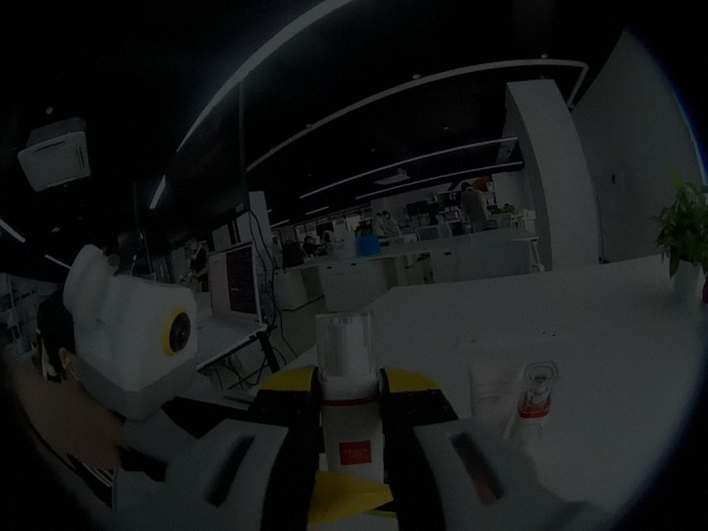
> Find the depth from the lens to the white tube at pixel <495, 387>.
roughly 0.175 m
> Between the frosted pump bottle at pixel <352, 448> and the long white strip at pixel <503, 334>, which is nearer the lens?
the frosted pump bottle
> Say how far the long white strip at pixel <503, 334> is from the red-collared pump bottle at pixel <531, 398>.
roughly 0.409 m
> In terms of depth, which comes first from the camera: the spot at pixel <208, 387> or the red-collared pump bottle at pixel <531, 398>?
the spot at pixel <208, 387>
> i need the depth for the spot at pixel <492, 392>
roughly 0.176 m
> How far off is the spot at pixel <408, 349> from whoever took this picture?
roughly 0.586 m
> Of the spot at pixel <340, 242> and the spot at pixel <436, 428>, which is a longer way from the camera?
the spot at pixel <340, 242>
